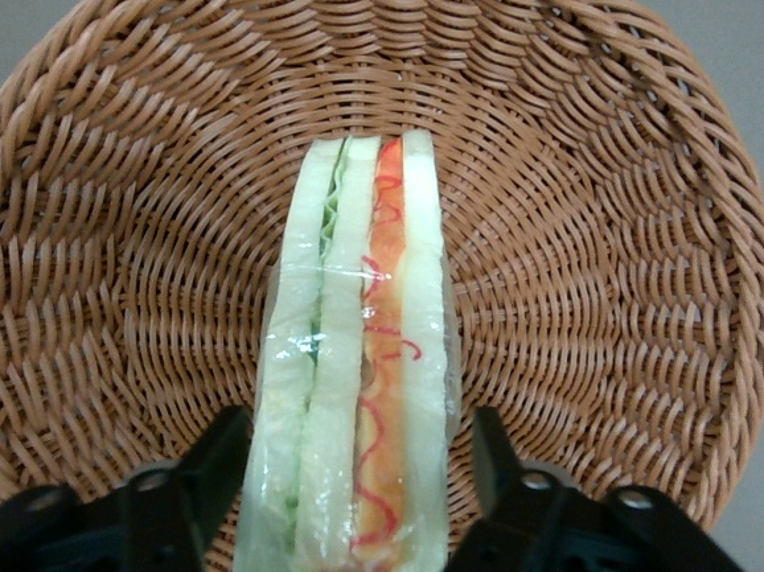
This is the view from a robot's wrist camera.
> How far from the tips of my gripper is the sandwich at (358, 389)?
3.5 cm in a straight line.
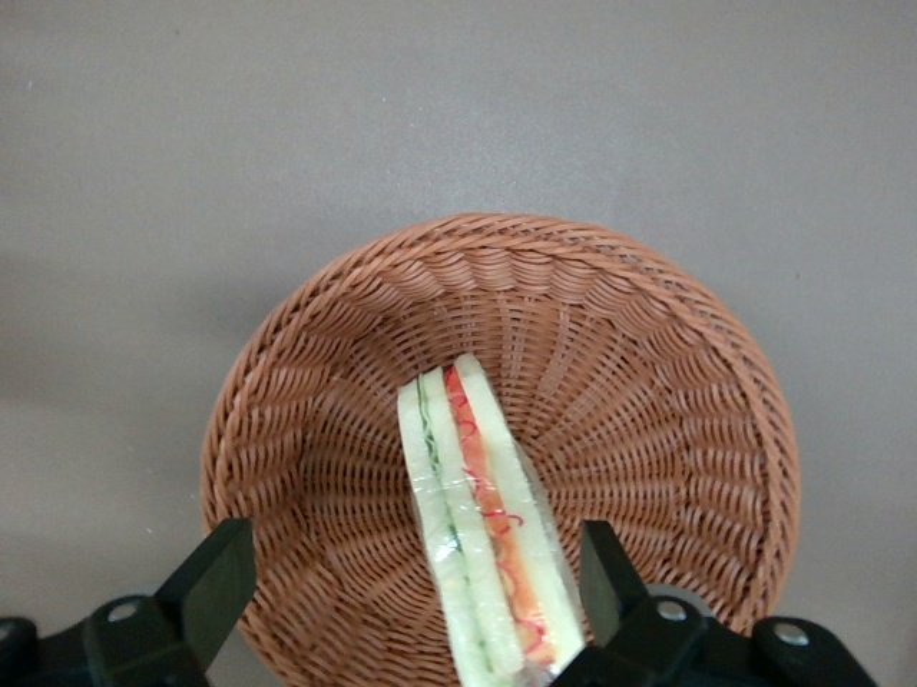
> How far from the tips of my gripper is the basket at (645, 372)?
18.3 cm in a straight line.
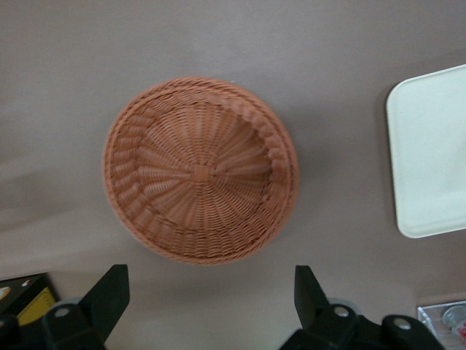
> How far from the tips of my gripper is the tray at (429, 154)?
43.5 cm in a straight line.
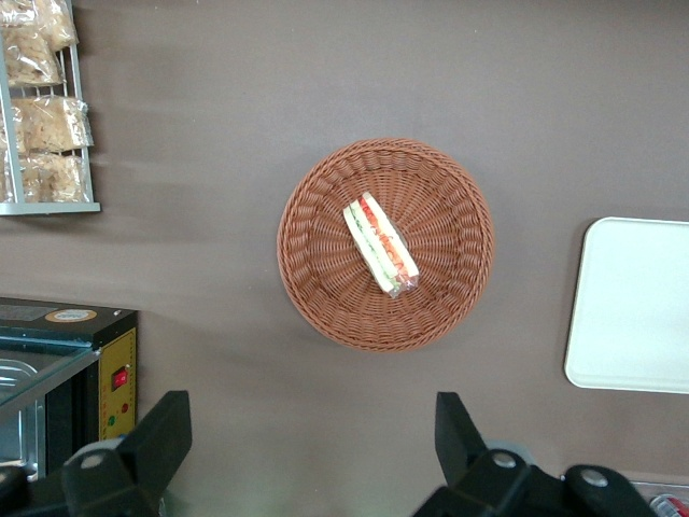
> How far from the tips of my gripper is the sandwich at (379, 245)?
37.8 cm in a straight line.
